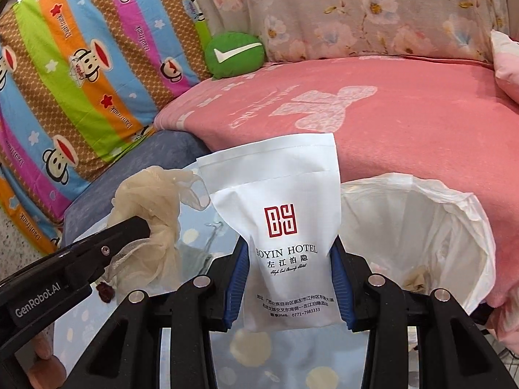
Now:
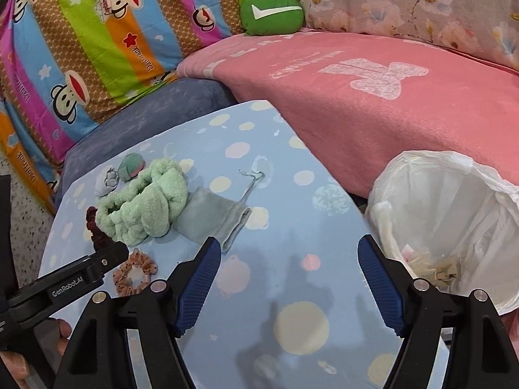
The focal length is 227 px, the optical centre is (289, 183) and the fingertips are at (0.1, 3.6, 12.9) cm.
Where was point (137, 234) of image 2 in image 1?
[132, 280]
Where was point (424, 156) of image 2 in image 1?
[360, 184]
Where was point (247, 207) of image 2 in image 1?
[209, 254]
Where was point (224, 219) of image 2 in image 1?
[191, 266]
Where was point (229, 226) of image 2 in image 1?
[195, 271]
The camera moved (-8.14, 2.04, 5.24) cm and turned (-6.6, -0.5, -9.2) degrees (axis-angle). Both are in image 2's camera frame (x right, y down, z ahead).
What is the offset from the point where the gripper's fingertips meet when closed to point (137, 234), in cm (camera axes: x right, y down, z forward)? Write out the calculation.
Same point in image 1: (132, 280)
Lens distortion: too large to triangulate
Depth ≈ 25.6 cm
Right of the camera ≈ -21.0 cm
Down from the camera ≈ 7.1 cm
From the fingertips = (right, down, depth) − fingertips = (-21.0, 7.1, 25.6) − (0.1, 3.6, 12.9) = (-21.1, 3.5, 12.7) cm
Between the fingers? no
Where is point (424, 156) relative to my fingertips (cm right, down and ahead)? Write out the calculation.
Same point in image 1: (360, 184)
Lens distortion: too large to triangulate
Depth ≈ 28.8 cm
Right of the camera ≈ 19.7 cm
Down from the camera ≈ -3.9 cm
From the fingertips = (right, down, depth) − fingertips = (19.7, -3.9, 28.8) − (0.1, 3.6, 12.9) = (19.6, -7.5, 15.9) cm
Between the fingers? no
